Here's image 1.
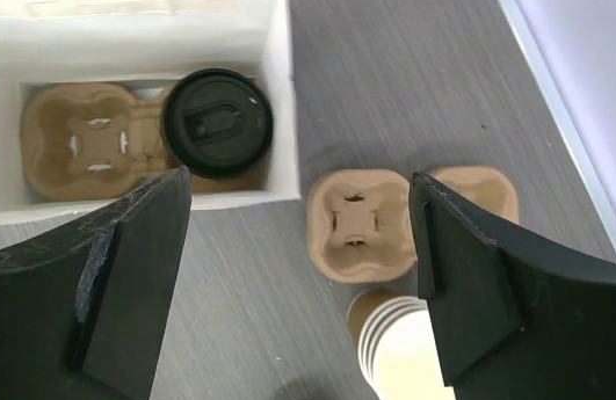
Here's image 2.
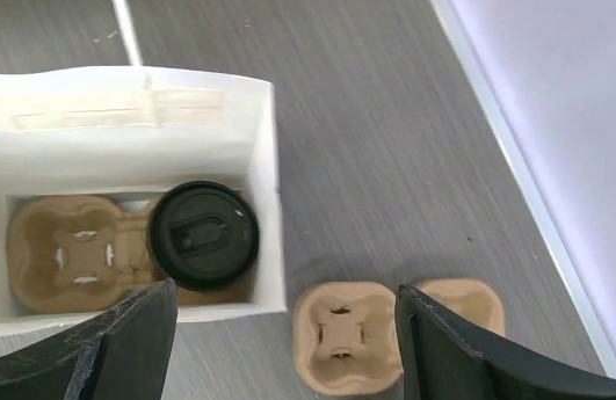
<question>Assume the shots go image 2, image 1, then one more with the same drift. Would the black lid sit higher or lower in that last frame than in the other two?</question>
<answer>Higher.</answer>
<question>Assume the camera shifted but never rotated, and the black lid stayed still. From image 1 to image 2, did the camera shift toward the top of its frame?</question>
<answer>Yes.</answer>
